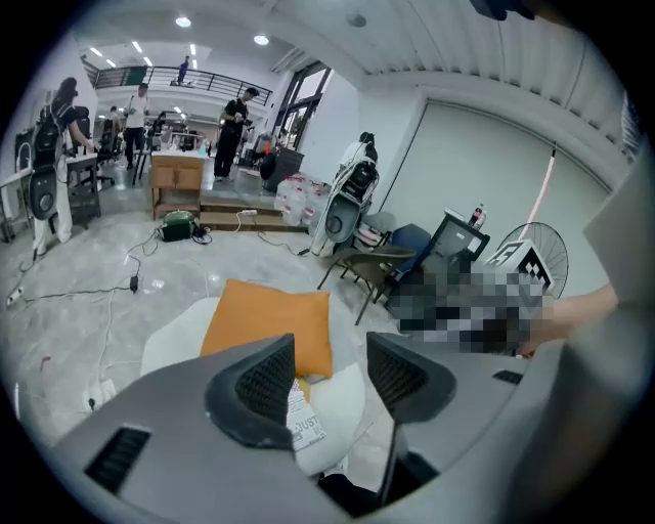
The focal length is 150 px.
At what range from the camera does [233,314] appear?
1.822 ft

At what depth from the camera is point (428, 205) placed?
1.618 metres

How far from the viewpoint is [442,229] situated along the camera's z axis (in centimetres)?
100.8

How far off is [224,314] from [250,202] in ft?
6.157

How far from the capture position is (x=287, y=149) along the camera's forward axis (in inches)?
88.41

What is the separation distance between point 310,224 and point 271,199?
829 mm

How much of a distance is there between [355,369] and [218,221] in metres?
1.822

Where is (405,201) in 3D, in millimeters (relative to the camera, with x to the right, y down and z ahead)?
(1022, -771, 1824)

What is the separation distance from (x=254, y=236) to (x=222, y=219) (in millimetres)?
426

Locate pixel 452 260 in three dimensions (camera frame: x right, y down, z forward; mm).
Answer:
(932, 3, 968)

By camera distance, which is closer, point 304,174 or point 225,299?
point 225,299

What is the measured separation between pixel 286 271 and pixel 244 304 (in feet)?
2.530

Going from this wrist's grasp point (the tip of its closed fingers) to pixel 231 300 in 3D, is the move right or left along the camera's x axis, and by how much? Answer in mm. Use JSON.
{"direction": "left", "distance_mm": 418}

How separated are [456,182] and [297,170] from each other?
2475 millimetres

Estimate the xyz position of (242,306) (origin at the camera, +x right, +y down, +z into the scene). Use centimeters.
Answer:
(-35.9, 19.6, 59.0)

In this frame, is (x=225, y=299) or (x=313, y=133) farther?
(x=313, y=133)

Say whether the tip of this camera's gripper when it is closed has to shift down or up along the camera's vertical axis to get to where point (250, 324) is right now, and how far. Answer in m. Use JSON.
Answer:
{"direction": "down", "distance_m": 0.203}

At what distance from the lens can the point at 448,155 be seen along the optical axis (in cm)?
132.8

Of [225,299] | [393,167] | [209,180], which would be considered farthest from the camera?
[209,180]

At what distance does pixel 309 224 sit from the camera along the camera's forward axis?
217.7 cm

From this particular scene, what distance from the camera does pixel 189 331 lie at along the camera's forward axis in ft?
1.530

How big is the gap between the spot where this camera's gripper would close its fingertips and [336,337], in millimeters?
936

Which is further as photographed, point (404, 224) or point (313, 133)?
point (313, 133)

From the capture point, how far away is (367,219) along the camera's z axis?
1.927m

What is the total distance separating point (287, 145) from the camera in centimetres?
390.1

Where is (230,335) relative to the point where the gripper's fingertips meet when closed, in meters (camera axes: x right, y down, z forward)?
(-0.380, 0.237, 0.397)

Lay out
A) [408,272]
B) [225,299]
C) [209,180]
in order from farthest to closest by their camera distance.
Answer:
[209,180] → [408,272] → [225,299]
